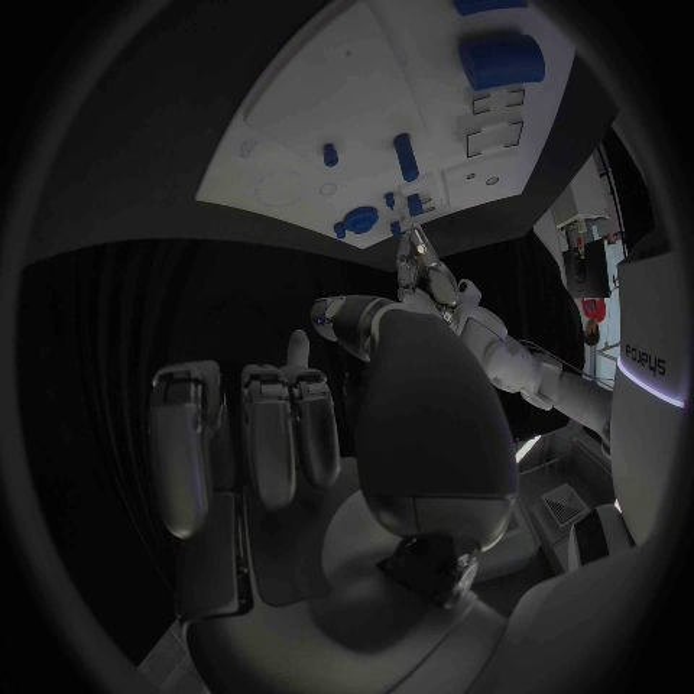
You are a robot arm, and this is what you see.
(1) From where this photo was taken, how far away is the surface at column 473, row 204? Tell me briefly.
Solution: Around 29.7 cm.
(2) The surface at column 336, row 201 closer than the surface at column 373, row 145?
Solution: no
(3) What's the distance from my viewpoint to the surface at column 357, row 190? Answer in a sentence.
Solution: It's roughly 24.2 cm from the lens.
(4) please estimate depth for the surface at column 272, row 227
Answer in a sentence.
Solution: I'd estimate 29.3 cm.
